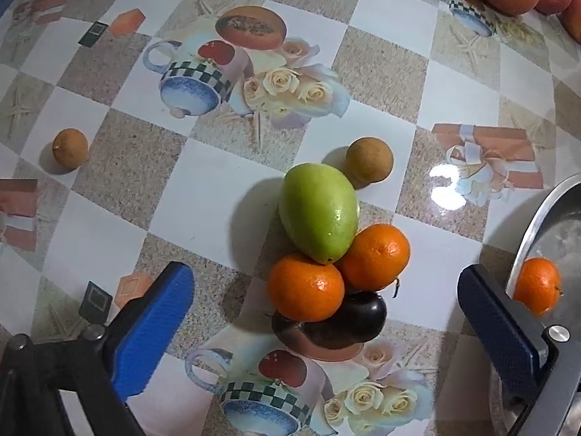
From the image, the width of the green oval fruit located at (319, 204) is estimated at 3.8 cm.
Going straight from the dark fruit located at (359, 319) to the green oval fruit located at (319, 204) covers 6.3 cm.
